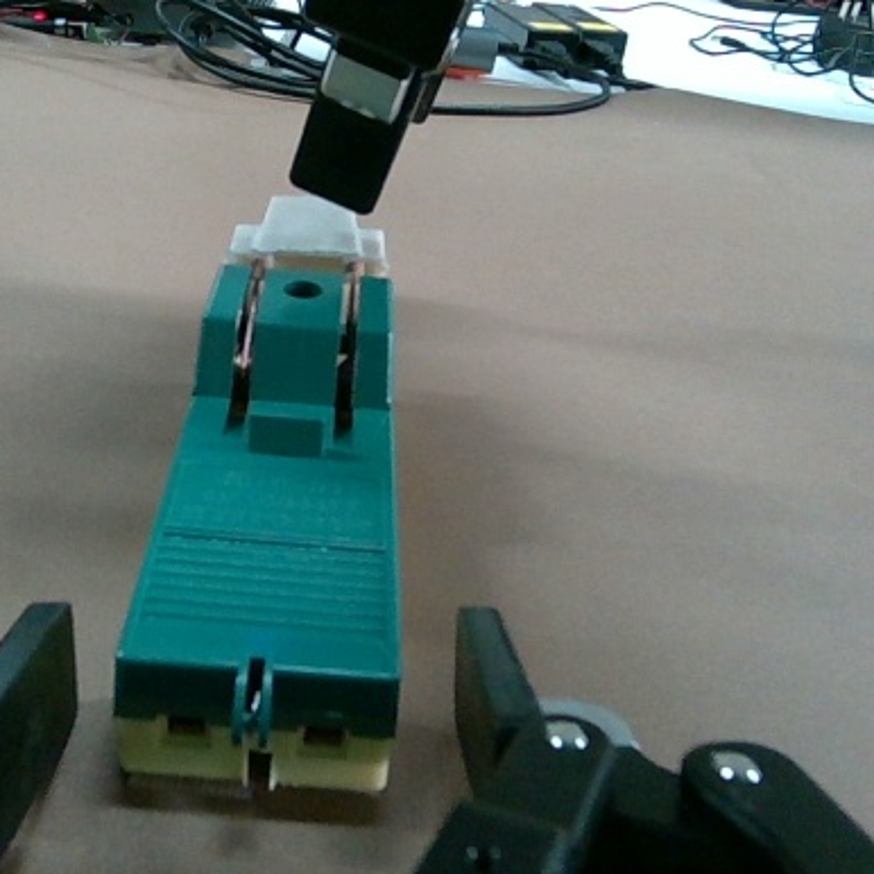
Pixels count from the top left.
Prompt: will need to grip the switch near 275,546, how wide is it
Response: About 4.3 centimetres across.

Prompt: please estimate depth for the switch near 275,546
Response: Roughly 14.9 centimetres.

